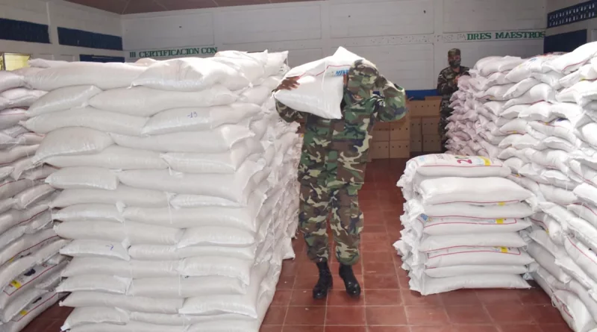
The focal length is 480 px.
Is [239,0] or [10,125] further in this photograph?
[239,0]

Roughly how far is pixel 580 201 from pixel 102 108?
8.39ft

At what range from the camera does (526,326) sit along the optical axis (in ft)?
8.66

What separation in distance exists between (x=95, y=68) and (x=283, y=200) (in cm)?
174

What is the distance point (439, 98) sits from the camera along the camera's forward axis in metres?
7.84

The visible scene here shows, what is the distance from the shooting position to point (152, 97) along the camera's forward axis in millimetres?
2381

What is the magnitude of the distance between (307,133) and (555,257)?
1.64 meters

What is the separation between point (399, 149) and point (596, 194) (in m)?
5.44

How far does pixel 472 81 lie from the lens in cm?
497

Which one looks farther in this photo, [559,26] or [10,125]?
[559,26]

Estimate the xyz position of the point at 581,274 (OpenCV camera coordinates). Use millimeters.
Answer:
(1451, 554, 2457)

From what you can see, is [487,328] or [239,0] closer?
[487,328]

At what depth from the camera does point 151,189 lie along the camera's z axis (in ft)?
8.23

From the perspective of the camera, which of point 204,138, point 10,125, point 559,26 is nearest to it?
point 204,138

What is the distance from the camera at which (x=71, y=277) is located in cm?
267

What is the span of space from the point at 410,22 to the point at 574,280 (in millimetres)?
6241

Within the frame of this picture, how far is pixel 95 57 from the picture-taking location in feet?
24.2

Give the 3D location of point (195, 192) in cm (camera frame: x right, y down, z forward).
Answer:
(-52, 13, 245)

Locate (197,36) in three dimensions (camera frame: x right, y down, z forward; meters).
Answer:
(-1.79, -2.28, 8.47)

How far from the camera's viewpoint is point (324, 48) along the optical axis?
827cm

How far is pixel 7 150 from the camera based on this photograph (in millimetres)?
2842

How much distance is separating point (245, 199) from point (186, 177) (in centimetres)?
32

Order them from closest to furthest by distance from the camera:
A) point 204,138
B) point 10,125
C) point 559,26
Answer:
point 204,138 < point 10,125 < point 559,26
